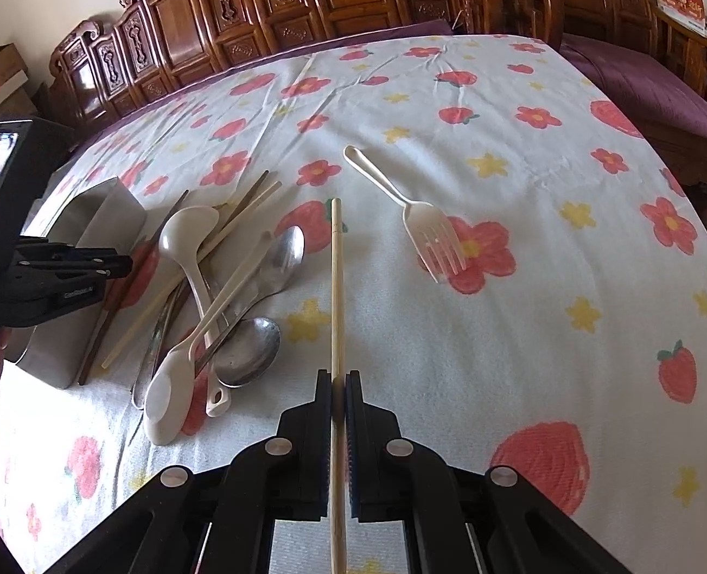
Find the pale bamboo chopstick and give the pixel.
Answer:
[337,281]

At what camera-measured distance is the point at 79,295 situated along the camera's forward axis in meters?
0.137

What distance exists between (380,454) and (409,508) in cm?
1.6

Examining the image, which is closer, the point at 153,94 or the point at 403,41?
the point at 403,41

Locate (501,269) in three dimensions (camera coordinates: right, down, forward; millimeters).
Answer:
(81, -10, 171)

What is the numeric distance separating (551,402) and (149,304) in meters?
0.264

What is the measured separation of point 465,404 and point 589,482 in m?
0.073

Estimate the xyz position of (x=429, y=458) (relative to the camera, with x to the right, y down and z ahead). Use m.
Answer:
(0.019, 0.042, 0.073)

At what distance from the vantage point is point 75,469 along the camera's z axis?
15.0 cm

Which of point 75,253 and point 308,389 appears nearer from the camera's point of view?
point 308,389

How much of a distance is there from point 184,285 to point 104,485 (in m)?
0.155

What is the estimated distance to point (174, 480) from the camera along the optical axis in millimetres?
59

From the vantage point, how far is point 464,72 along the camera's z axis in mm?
323

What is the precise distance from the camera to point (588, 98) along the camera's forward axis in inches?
10.21

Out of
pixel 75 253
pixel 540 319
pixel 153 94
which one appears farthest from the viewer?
pixel 153 94

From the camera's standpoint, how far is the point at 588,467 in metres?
0.104

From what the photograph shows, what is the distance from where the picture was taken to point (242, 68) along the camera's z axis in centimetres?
95.4

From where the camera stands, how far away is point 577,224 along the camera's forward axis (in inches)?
6.89
